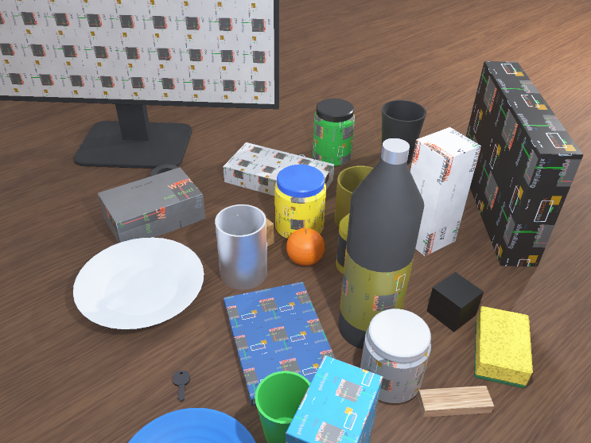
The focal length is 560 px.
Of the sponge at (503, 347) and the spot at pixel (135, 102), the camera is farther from the spot at pixel (135, 102).
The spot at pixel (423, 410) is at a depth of 71.2 cm.
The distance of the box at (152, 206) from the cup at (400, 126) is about 48.9 cm.
